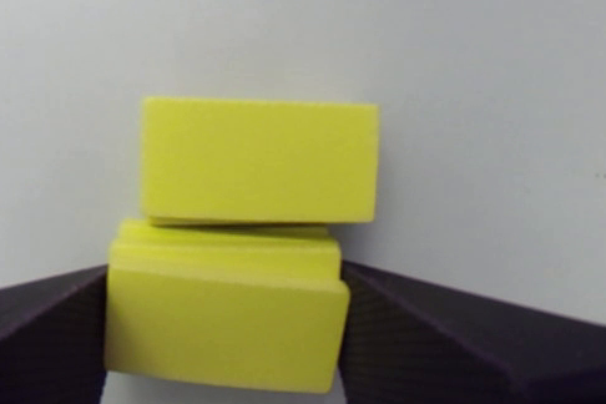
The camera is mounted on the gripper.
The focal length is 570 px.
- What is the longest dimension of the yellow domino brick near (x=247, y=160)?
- 4 centimeters
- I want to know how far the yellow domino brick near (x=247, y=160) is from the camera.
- 10 centimeters
